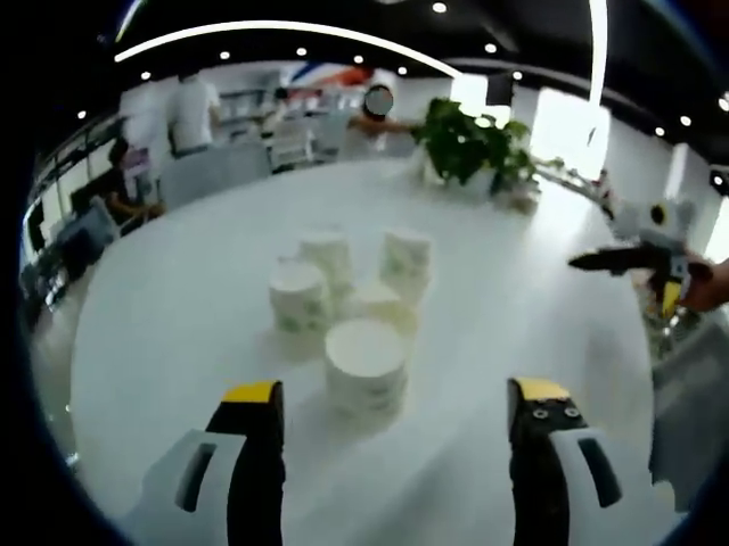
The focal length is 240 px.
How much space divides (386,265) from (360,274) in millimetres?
68

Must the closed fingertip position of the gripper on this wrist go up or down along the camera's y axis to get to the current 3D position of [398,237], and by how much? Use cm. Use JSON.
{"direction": "up", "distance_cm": 9.7}

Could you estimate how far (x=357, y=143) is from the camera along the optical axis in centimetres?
140.2

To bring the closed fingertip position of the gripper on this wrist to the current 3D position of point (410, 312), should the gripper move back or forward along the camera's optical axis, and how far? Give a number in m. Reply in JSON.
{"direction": "forward", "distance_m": 0.089}

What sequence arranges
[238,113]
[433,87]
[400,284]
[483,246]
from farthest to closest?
[433,87], [238,113], [483,246], [400,284]

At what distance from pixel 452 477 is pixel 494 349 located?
150 mm

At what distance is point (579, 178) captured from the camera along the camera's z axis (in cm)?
234.7

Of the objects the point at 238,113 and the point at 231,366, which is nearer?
the point at 231,366

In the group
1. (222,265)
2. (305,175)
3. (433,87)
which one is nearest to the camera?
(222,265)

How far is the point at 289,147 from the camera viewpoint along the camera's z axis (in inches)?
87.41

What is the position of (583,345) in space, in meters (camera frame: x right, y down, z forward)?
(0.272, 0.091, 0.249)

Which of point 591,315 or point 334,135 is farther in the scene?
point 334,135

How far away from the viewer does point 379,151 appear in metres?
1.407

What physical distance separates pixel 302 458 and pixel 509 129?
0.817 metres

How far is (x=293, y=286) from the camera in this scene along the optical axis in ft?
0.612

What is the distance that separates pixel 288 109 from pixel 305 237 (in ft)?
16.674

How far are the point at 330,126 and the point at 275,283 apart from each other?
2.399 m

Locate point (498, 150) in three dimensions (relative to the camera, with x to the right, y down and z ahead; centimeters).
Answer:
(30.3, -35.9, 55.5)

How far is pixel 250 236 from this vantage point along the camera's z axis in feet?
1.356

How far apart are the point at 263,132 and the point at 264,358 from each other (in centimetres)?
475.7

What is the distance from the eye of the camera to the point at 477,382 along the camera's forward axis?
0.701 ft

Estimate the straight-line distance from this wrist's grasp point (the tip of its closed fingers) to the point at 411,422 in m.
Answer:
0.092

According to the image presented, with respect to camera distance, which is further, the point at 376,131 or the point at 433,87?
the point at 433,87

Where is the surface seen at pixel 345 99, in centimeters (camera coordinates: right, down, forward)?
(-85.0, -353.3, 372.8)

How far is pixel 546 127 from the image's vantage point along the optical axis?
11.176 feet

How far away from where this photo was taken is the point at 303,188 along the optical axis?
0.673 m

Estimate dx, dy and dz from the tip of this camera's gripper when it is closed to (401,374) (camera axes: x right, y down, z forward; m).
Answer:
(0.011, 0.010, 0.023)
